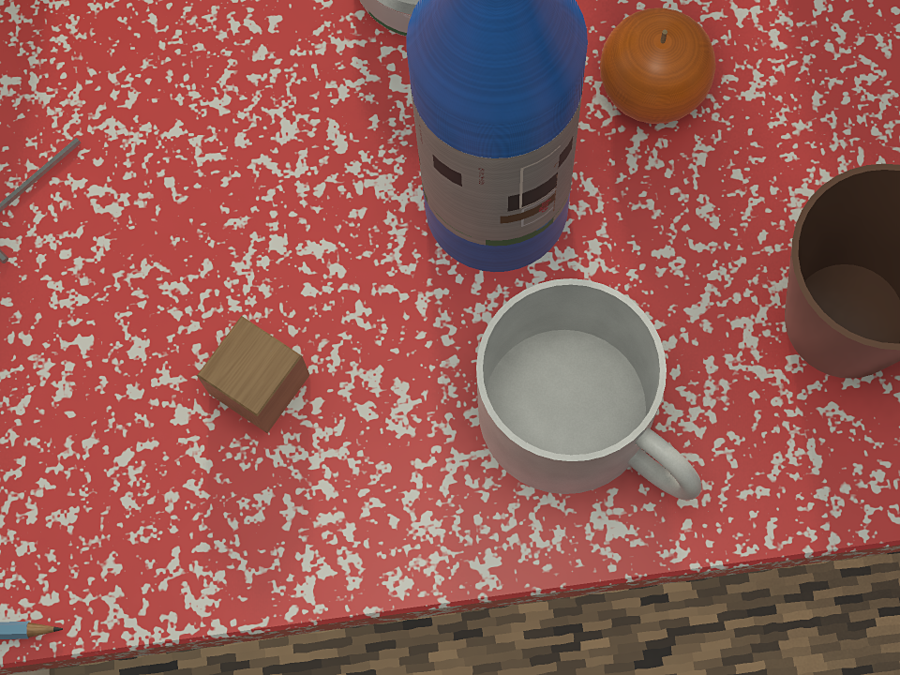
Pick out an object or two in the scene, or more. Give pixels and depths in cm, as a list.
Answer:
- mug [576, 391]: 80.9 cm

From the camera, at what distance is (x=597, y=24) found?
2.863ft

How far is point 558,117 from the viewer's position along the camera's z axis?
0.674 metres

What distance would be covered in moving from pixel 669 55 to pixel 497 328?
0.172 meters

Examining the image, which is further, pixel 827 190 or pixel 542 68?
pixel 827 190

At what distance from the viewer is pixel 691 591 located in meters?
1.509

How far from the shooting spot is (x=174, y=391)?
0.819 metres

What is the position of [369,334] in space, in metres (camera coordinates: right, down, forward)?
(-0.042, -0.002, 0.825)

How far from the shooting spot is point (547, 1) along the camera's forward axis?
0.625 m

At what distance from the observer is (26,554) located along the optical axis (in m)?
0.797

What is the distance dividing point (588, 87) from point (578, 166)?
46mm

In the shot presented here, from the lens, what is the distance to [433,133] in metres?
0.694

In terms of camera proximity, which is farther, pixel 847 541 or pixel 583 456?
pixel 847 541

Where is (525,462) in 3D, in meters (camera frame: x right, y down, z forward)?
(0.036, 0.059, 0.753)

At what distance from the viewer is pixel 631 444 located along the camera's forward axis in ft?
2.412

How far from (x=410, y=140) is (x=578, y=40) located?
0.215m

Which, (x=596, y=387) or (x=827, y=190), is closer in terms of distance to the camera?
(x=827, y=190)

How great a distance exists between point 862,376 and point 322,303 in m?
0.279
